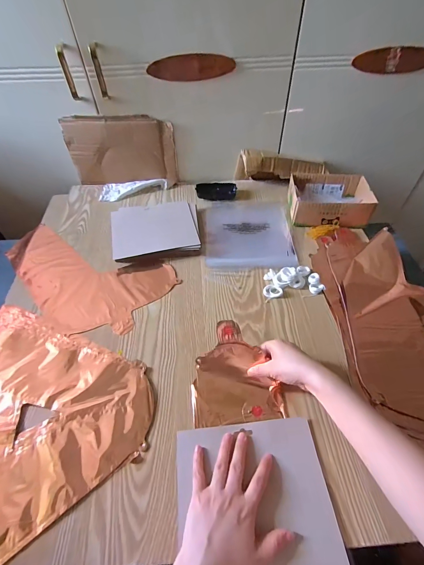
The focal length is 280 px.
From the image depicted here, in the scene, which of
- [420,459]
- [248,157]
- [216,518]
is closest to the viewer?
[420,459]

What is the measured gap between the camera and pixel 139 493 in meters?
0.37

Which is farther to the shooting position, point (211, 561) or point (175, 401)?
point (175, 401)

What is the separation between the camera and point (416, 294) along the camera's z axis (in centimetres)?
54.7

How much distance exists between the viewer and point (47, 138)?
991 millimetres

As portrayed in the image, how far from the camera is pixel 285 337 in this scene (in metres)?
0.51

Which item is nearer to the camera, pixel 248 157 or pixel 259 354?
pixel 259 354

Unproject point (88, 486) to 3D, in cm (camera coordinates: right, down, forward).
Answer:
(-16.4, 27.0, 37.3)

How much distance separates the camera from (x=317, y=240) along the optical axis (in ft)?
2.15

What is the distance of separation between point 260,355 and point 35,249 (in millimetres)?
567

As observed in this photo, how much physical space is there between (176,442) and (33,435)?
0.21 meters

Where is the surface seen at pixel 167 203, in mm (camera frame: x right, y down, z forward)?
(-116, -207, 735)

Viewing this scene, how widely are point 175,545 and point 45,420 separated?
0.816ft

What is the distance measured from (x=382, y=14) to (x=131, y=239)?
1.10 metres

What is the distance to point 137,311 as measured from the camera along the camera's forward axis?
553 millimetres

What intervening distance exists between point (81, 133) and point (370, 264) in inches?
30.29

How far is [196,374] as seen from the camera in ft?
1.52

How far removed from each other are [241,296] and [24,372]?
407 millimetres

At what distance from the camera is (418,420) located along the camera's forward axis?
0.42 metres

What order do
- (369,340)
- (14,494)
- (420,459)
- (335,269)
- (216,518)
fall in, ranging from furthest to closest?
(335,269), (369,340), (14,494), (216,518), (420,459)

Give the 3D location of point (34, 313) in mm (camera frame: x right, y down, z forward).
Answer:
(-350, 60, 553)

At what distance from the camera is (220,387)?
448 millimetres
